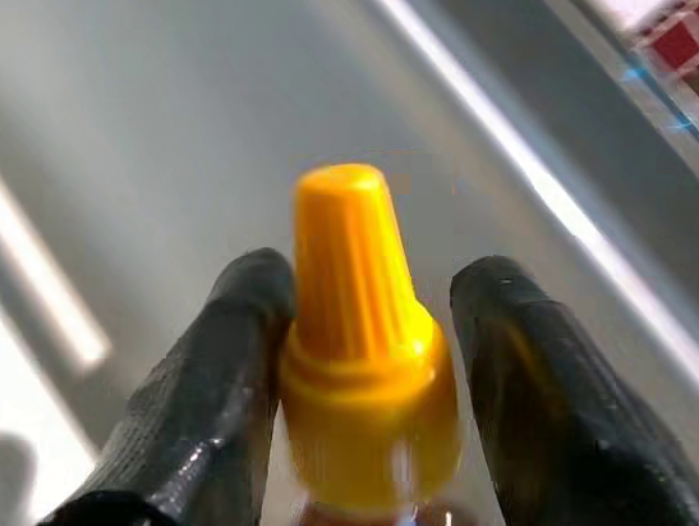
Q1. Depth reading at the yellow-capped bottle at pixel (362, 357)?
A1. About 7.3 cm

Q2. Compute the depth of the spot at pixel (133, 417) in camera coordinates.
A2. About 6.1 cm

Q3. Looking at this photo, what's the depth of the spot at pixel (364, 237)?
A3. About 7.2 cm

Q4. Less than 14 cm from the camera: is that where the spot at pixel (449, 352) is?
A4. Yes

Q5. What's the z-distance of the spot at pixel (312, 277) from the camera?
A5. About 7.3 cm

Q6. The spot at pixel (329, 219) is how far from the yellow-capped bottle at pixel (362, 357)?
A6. About 2.0 cm

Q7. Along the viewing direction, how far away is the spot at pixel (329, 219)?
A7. About 7.2 cm

